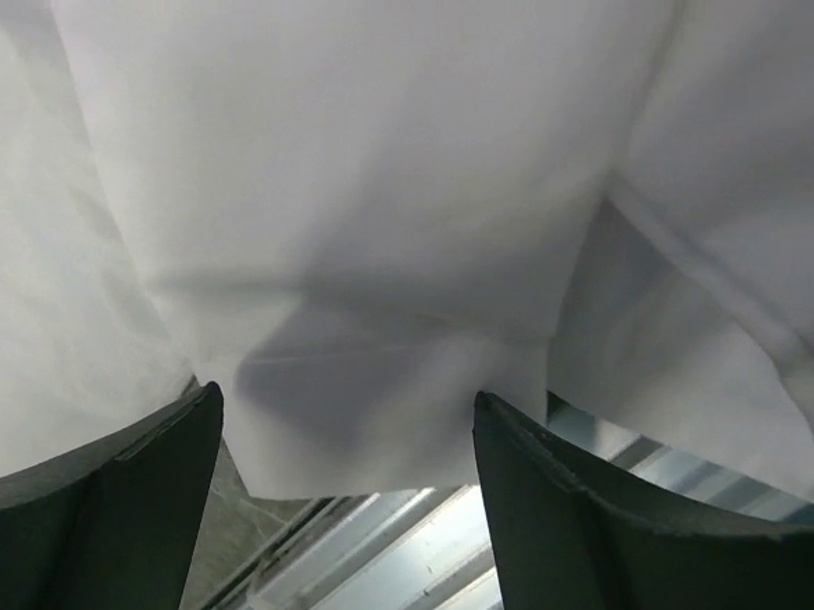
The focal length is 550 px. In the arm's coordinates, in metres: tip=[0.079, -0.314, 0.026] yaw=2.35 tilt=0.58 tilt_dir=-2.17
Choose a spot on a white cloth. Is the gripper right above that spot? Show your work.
White cloth: at (356, 188)
Where the gripper would land: (352, 386)
Gap right in the image ~ 0.002 m
Gap up in the image ~ 0.057 m
Image right, in the arm's axes = (cos(yaw), sin(yaw)) = (cos(2.35), sin(2.35)) = (-0.703, 0.711)
Image up, in the arm's axes = (-sin(yaw), cos(yaw)) = (-0.711, -0.703)
Move = gap right * image right + gap up * image up = 0.002 * (-0.703, 0.711) + 0.057 * (-0.711, -0.703) = (-0.042, -0.039) m
Target = tip + move = (0.079, -0.314) + (-0.042, -0.039) = (0.037, -0.353) m
Length of the move = sqrt((-0.042)**2 + (-0.039)**2) = 0.057 m
Lined up (within 0.02 m)? 0.057 >= 0.02, so no
